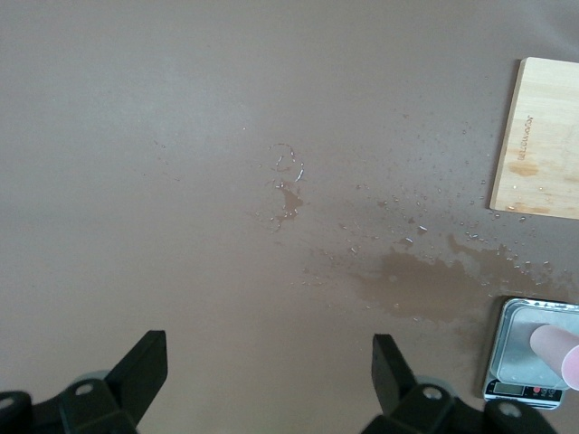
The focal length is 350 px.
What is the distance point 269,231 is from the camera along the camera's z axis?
589mm

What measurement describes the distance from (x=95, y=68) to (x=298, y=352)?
1.889 feet

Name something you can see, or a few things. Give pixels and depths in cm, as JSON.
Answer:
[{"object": "board", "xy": [541, 136], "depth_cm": 55.6}, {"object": "scale", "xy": [529, 356], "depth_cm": 59.3}]

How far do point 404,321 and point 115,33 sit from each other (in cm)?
66.8

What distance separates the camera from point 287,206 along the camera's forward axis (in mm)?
582

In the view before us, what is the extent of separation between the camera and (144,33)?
1.744ft

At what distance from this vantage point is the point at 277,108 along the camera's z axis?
55.5 centimetres

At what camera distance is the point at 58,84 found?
1.775 ft

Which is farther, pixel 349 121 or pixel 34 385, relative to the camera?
pixel 34 385

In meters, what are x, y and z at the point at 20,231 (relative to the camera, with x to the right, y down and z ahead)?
(-0.454, 0.017, 0.579)

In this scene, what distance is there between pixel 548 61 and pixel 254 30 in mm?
456

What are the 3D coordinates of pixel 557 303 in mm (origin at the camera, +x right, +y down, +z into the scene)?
(453, 141, 593)

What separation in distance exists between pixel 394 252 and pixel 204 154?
35.7 centimetres

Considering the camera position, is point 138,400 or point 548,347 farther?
point 548,347

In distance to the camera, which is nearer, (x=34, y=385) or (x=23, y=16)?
(x=23, y=16)

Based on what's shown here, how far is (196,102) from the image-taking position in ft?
1.807

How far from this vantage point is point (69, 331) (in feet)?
2.008

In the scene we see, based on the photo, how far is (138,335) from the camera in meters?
0.616
